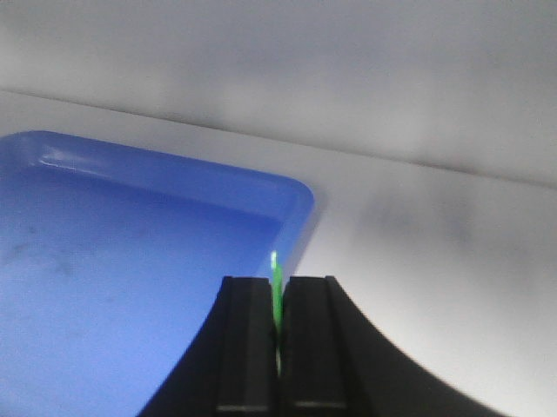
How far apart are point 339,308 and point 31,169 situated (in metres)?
0.430

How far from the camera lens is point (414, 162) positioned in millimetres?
470

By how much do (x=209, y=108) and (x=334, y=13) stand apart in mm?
193

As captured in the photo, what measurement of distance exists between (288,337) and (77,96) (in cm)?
61.6

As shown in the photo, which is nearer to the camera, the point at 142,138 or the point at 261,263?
the point at 261,263

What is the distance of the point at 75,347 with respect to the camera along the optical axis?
258mm

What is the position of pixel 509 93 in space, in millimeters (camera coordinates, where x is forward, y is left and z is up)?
(402, -215, 94)

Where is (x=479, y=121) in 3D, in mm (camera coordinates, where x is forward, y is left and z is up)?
(424, -198, 71)

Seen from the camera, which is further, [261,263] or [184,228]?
[184,228]

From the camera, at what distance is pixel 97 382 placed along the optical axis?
0.784 ft

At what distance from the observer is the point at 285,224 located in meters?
0.316

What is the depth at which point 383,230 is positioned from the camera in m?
0.361

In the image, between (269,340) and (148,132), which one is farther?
(148,132)

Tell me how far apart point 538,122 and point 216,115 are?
0.348m

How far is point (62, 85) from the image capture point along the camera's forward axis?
0.611 meters

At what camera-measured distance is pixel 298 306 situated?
10.1 centimetres

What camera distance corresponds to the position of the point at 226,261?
323 mm
